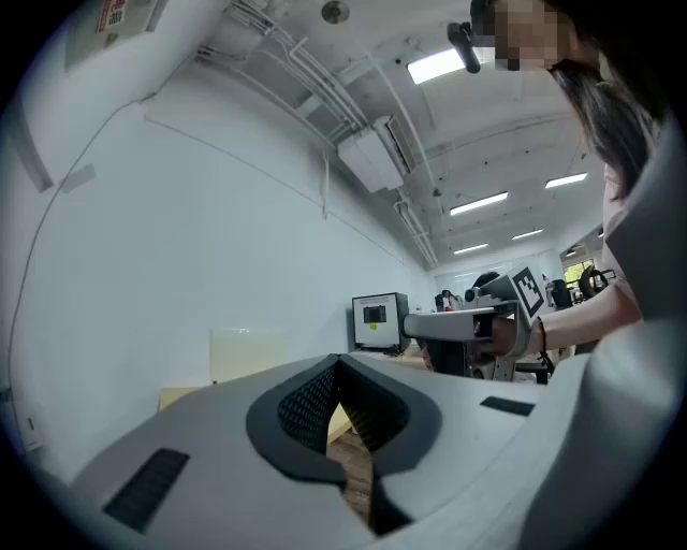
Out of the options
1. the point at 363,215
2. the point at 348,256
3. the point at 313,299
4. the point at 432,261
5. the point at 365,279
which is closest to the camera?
the point at 313,299

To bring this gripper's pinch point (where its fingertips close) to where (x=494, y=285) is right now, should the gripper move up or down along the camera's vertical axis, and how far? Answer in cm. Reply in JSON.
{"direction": "up", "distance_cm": 3.8}

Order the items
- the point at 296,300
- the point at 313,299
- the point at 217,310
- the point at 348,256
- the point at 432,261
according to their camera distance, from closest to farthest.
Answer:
1. the point at 217,310
2. the point at 296,300
3. the point at 313,299
4. the point at 348,256
5. the point at 432,261

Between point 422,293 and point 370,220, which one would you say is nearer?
point 370,220

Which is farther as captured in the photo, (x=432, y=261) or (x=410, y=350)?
(x=432, y=261)

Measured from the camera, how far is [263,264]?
94.4 centimetres

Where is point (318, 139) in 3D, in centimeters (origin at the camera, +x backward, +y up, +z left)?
(-162.3, 164.8, 30.8)

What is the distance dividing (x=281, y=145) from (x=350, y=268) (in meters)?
1.40

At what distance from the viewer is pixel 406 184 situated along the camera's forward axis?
314.0 centimetres

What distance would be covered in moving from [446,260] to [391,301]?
575.8 cm

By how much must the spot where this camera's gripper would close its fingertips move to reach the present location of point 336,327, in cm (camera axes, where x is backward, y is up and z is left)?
(-125.6, -40.7, 6.9)

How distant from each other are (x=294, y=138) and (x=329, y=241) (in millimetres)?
1191

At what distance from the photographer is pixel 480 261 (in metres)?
4.98

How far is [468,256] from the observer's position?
205.75 inches

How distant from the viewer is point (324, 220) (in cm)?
152.6

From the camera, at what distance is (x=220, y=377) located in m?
0.31

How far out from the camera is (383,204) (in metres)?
3.28

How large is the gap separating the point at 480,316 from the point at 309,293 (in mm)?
1148

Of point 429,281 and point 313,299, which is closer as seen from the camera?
point 313,299

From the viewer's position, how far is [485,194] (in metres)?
3.05

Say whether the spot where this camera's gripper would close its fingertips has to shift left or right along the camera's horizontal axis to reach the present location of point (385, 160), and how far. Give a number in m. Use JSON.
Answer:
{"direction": "right", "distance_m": 0.521}

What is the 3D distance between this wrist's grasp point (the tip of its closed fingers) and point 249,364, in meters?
0.43

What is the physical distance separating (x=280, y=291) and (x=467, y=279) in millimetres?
6582

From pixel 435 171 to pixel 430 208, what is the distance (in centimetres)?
139.4

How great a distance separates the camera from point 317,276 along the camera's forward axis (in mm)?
1306

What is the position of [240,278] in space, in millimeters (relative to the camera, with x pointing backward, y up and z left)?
(-813, -25, 570)

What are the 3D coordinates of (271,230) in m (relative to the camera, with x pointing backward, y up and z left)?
(-1.028, 0.299, 0.494)
